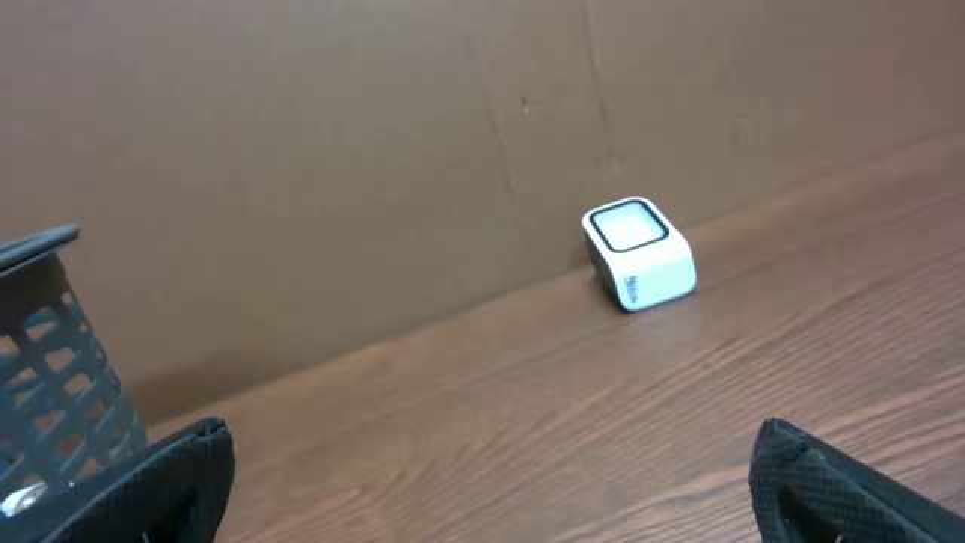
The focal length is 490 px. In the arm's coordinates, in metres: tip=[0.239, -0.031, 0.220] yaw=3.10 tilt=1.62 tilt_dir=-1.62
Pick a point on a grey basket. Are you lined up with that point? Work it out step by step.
Grey basket: at (71, 430)
Where the gripper would land if lowered straight down: below the image
Gap right in the image: about -0.280 m
Gap up in the image: about 0.159 m
Image right, in the arm's axes = (cos(yaw), sin(yaw)) = (cos(3.10), sin(3.10)) = (-0.999, 0.042)
Image up, in the arm's axes = (-sin(yaw), cos(yaw)) = (-0.042, -0.999)
Move = gap right * image right + gap up * image up = -0.280 * (-0.999, 0.042) + 0.159 * (-0.042, -0.999) = (0.273, -0.171) m
New position = tip + move = (0.239, -0.031) + (0.273, -0.171) = (0.512, -0.202) m
Distance to move = sqrt(0.273^2 + (-0.171)^2) = 0.322 m
Lined up (within 0.02 m)? 0.322 >= 0.02, so no
